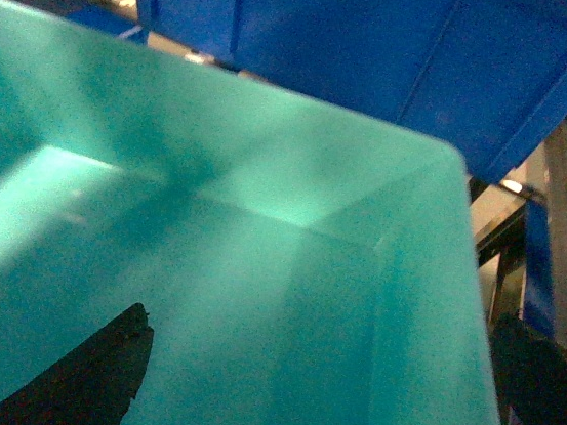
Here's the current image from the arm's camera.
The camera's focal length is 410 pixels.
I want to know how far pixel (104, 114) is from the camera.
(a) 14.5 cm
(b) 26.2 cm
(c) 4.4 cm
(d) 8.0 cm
b
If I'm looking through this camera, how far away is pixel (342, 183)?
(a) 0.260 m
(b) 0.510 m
a
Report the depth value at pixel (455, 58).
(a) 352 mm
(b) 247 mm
a
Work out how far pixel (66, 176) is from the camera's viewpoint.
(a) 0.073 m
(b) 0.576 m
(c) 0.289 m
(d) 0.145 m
c
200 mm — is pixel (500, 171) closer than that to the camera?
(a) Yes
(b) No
b
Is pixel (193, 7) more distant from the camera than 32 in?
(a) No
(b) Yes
a
